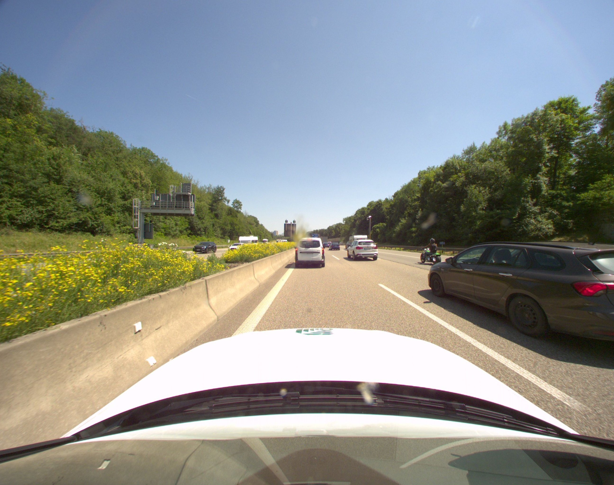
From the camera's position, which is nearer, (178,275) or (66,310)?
(66,310)

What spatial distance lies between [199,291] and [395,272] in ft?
29.7

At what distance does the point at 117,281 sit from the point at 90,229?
41487mm

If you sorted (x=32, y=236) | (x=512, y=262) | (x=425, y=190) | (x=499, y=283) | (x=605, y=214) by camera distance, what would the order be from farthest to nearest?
(x=425, y=190), (x=32, y=236), (x=605, y=214), (x=512, y=262), (x=499, y=283)

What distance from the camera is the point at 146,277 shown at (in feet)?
10.8

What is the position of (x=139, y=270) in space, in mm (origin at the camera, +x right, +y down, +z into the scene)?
(-2318, 394, 3094)

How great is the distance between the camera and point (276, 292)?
690cm

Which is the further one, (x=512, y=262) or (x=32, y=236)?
(x=32, y=236)

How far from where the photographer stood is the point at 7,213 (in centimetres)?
2377

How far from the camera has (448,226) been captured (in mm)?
35807

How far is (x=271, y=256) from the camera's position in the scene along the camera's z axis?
38.0 feet

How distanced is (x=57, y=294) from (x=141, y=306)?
78 cm

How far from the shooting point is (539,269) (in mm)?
3608

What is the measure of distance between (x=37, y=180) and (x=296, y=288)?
36815 mm

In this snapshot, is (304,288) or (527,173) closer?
(304,288)

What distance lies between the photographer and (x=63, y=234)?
91.8ft

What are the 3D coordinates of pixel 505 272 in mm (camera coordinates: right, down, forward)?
(3441, 555, 4067)

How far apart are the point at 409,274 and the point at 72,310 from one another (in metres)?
10.8

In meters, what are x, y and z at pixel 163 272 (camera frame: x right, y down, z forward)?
(-2.26, 0.47, 3.51)

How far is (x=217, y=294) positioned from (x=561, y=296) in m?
5.68

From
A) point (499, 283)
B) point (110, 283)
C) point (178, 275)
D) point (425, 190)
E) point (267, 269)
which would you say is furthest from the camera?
point (425, 190)

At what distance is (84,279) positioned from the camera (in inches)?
94.7

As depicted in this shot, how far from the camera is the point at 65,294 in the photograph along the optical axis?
210cm
